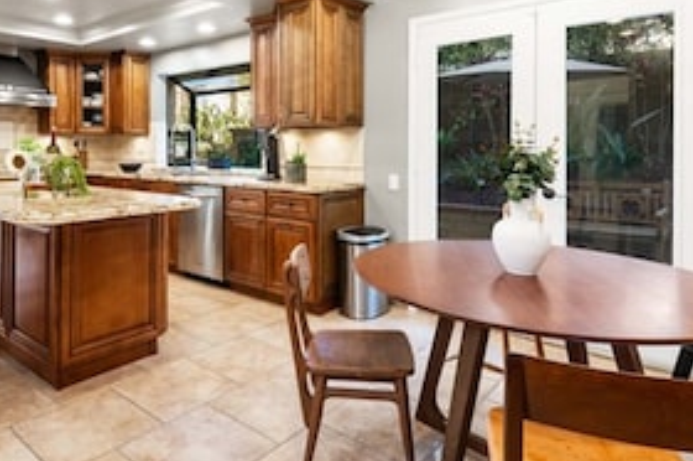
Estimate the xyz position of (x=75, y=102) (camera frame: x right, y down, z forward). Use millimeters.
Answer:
(-3376, -1574, 5922)

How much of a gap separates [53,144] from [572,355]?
11.0 ft

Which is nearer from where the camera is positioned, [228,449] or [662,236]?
[228,449]

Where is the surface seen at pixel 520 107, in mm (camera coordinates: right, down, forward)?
(1077, -836, 3599)

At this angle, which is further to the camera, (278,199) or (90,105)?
(90,105)

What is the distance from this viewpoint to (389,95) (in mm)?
4184

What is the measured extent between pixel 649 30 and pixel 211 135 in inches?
170

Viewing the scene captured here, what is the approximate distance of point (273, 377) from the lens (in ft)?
9.76

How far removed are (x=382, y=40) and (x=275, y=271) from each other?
2.03 meters

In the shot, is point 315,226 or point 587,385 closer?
point 587,385

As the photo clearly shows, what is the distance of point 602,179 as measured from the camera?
3.45 metres

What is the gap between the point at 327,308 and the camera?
4.27 metres

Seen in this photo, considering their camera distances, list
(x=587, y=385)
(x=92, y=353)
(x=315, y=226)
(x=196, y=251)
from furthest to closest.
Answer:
1. (x=196, y=251)
2. (x=315, y=226)
3. (x=92, y=353)
4. (x=587, y=385)

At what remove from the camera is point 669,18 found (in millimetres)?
3137

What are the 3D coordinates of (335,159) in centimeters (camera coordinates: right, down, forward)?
(-16, -64, 458)

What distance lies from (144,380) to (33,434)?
0.65 metres

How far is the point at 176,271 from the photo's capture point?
517 centimetres

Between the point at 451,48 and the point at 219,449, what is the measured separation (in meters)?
3.01

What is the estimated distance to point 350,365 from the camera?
2.06 meters

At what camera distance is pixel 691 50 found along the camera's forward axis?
3.10 m

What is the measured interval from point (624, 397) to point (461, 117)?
9.91 ft

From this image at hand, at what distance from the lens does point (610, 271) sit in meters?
2.25

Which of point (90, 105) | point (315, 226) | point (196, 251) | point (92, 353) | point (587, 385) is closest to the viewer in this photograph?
point (587, 385)
